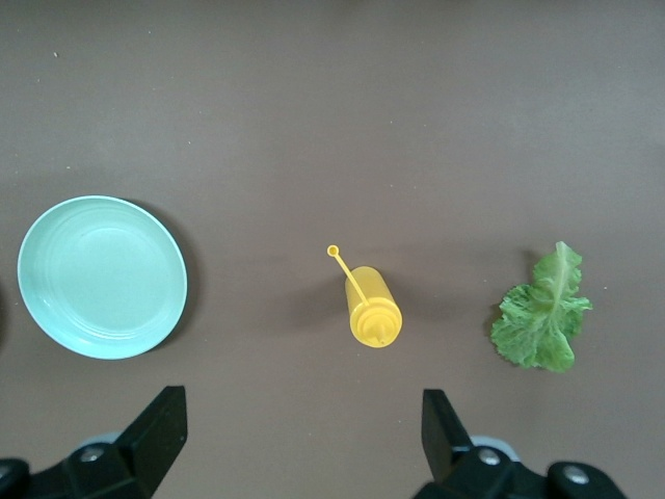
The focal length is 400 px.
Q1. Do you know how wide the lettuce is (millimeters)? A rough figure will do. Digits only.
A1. 102

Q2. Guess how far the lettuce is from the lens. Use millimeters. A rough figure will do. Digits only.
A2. 491

